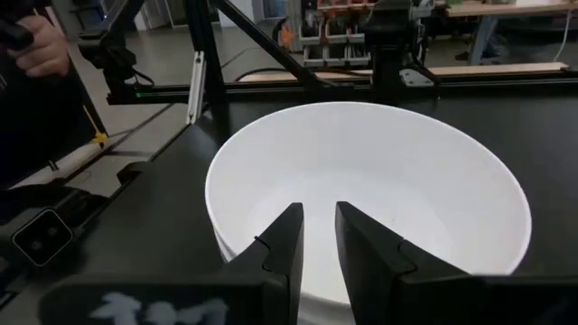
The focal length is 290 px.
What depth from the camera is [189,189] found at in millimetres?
362

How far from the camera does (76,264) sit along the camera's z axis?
28.2cm

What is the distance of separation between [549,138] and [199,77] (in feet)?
1.828

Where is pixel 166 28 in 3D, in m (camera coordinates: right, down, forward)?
(-2.060, -2.248, 4.826)

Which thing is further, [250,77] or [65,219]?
[250,77]

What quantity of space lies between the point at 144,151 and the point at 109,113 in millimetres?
981

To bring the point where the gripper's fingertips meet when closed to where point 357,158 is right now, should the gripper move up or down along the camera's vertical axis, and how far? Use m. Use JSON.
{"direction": "up", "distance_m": 0.023}

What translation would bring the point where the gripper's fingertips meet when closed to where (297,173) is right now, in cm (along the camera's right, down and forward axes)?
(-0.6, -1.2, 11.5)

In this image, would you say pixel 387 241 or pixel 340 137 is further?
pixel 340 137

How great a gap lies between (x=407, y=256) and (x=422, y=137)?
0.154 m

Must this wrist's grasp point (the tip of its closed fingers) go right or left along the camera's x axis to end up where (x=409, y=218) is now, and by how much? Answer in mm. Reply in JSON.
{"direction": "right", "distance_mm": 69}

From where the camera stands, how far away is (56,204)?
0.303 meters

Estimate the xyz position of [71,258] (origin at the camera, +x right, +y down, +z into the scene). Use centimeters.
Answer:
(-21.7, 9.3, 28.8)

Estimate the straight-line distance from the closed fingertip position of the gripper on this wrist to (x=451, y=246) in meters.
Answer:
0.107

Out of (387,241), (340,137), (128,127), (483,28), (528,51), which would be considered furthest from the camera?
(128,127)

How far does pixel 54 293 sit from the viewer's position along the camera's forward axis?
3.6cm

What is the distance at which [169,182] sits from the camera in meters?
0.377

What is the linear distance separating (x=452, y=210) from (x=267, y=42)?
474mm

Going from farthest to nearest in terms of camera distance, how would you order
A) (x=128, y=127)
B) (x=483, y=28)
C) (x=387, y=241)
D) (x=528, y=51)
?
(x=128, y=127) > (x=528, y=51) > (x=483, y=28) > (x=387, y=241)

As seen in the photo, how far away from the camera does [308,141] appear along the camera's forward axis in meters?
0.224

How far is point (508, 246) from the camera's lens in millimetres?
129

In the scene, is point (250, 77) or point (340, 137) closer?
point (340, 137)

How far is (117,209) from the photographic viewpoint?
34.2 centimetres

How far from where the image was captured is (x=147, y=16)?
15.062 feet

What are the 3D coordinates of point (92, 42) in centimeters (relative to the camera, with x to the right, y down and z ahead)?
(-39.4, -24.1, 57.8)

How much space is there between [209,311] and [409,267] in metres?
0.042

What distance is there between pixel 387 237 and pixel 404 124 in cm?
15.1
